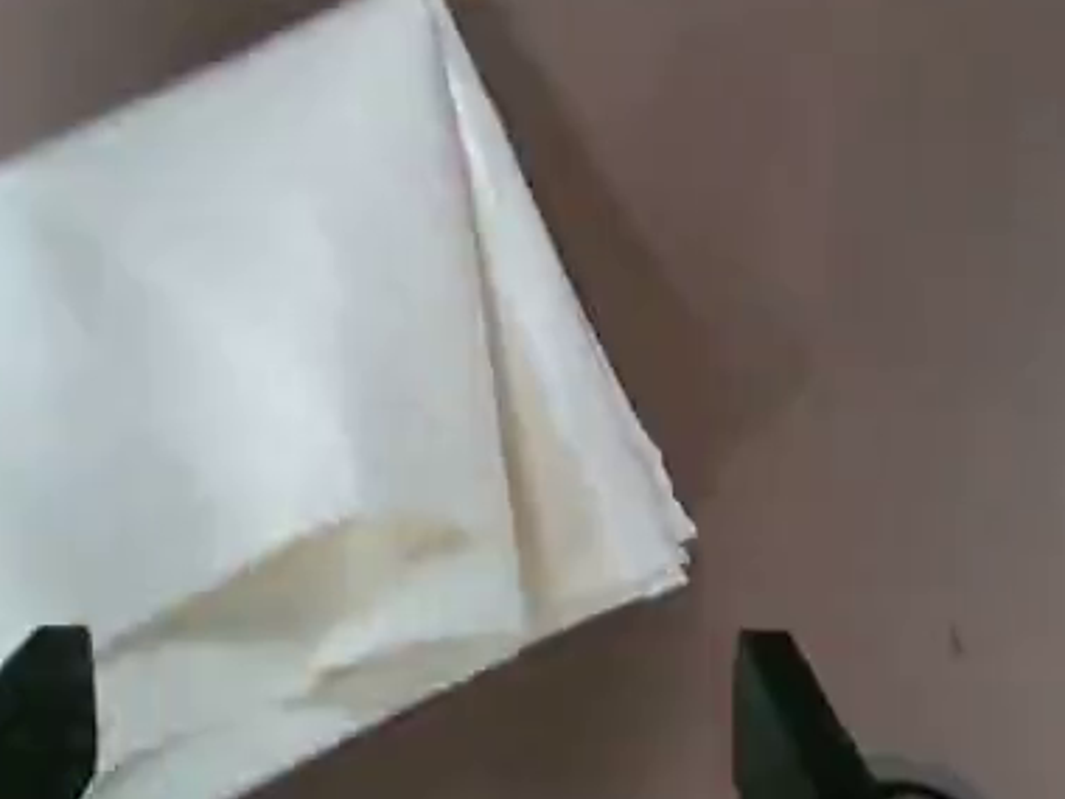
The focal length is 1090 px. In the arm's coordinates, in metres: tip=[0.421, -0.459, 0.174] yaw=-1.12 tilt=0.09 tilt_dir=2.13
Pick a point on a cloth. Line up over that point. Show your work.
Cloth: at (194, 419)
Going straight down, the gripper lands at: (501, 416)
Gap right in the image ≈ -0.084 m
Gap up in the image ≈ -0.003 m
Image right, in the arm's axes = (cos(yaw), sin(yaw)) = (cos(-1.12), sin(-1.12)) = (0.436, -0.900)
Image up, in the arm's axes = (-sin(yaw), cos(yaw)) = (0.900, 0.436)
Move = gap right × image right + gap up × image up = -0.084 × (0.436, -0.900) + (-0.003) × (0.900, 0.436) = (-0.039, 0.074) m
Goal = tip + move = (0.421, -0.459) + (-0.039, 0.074) = (0.382, -0.385) m
Length of the move = √((-0.039)² + 0.074²) = 0.084 m
Already lined up (within 0.02 m)? 0.084 ≥ 0.02, so no
